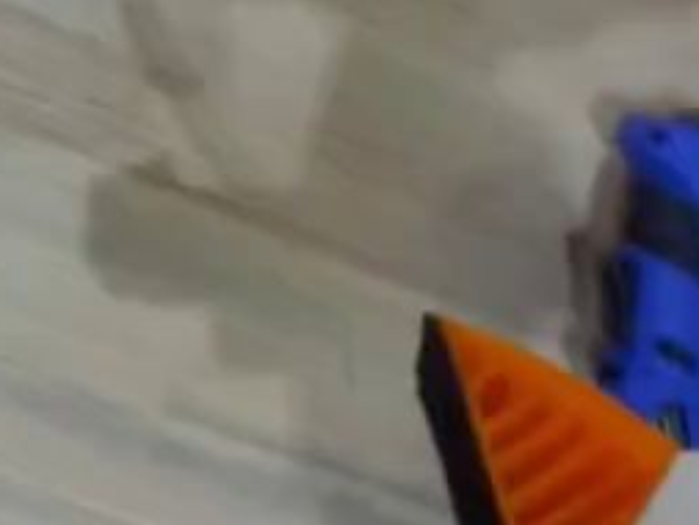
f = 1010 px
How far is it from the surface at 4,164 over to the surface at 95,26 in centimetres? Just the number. 6.6
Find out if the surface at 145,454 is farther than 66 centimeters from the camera no
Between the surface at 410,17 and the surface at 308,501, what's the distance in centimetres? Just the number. 20.8
